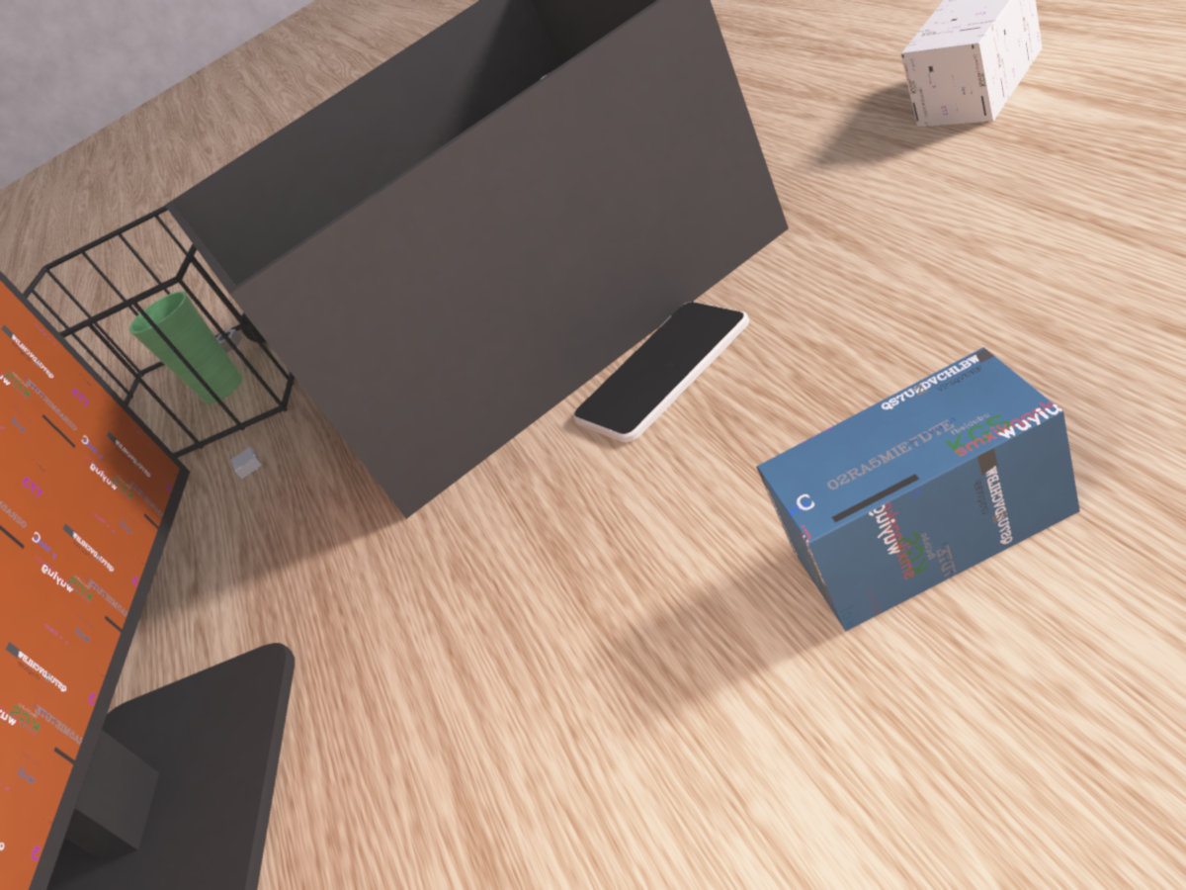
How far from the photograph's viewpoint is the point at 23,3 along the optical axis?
2.471 meters

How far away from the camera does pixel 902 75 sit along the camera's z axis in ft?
3.098

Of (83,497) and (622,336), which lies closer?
(83,497)

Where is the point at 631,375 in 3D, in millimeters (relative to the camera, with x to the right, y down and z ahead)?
(29, -54, 756)

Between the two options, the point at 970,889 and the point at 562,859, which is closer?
the point at 970,889

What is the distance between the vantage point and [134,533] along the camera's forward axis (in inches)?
27.76

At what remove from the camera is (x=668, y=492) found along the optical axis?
65.3cm

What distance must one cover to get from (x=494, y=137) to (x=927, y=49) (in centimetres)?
38.5

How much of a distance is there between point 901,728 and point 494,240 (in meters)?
0.427

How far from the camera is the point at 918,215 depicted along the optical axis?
0.765 m

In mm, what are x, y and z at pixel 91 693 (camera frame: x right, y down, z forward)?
(-311, 154, 605)

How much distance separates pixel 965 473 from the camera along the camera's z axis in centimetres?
47.3

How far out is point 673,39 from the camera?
0.709m

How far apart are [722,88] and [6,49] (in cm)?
248.7

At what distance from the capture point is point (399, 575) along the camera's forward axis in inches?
27.94

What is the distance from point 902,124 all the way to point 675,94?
265 millimetres

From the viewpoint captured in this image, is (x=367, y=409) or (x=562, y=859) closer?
(x=562, y=859)
